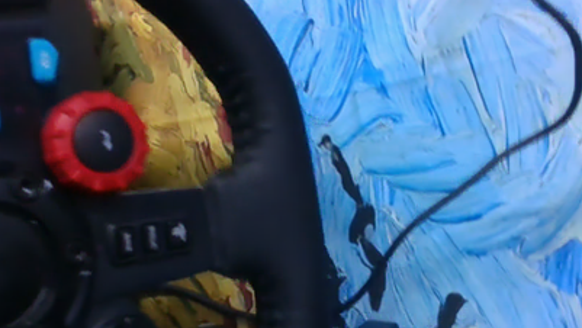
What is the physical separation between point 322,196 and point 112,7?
0.512ft

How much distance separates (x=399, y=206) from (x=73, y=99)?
7.55 inches

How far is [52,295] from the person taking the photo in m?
0.219

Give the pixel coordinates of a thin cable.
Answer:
(540, 137)

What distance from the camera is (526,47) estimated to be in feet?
1.146

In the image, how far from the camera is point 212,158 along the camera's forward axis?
14.36 inches

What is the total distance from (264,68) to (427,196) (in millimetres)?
136

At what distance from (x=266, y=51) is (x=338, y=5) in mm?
106

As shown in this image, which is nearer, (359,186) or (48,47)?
(48,47)

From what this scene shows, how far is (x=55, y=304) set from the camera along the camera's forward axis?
219mm

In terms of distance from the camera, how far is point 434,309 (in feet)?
1.170

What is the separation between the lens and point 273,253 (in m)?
0.266

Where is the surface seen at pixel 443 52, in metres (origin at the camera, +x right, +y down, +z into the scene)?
(0.082, -0.060, 0.352)

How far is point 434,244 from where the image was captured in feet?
1.167

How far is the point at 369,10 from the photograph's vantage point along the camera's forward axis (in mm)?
355

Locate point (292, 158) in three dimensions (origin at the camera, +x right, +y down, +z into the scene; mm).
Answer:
(1, -2, 270)

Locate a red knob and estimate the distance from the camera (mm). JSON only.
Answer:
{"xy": [96, 141], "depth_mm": 226}

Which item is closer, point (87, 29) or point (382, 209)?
point (87, 29)

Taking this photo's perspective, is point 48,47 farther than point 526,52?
No
